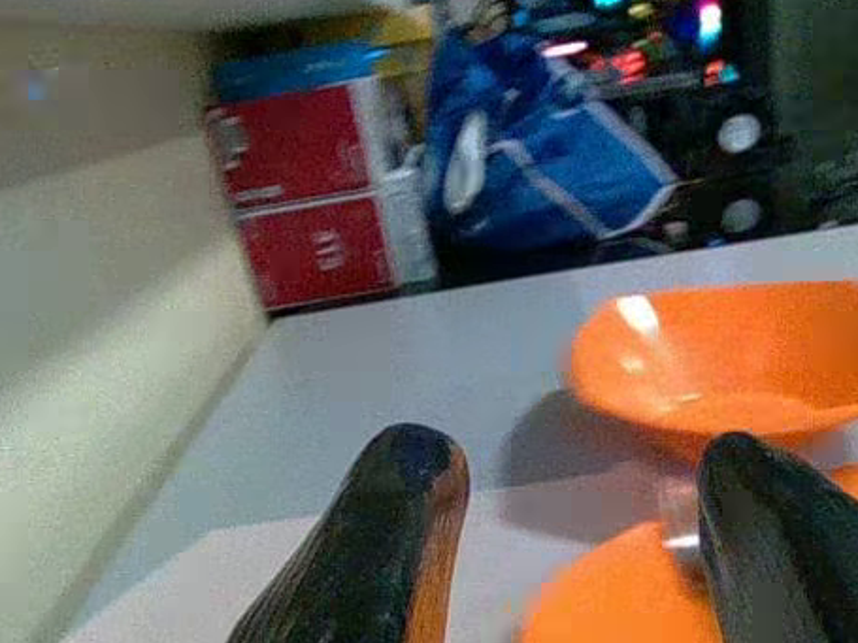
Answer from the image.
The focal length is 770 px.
<question>Right or left: which direction should I push the shallow orange bowl near 781,362 to widen its gap from the photo's centre line?</question>
<answer>right</answer>
<question>After a pan to centre the shallow orange bowl near 781,362 that goes twice as far as needed, on which side of centre does the shallow orange bowl near 781,362 end up, right or left?</question>
<answer>left</answer>
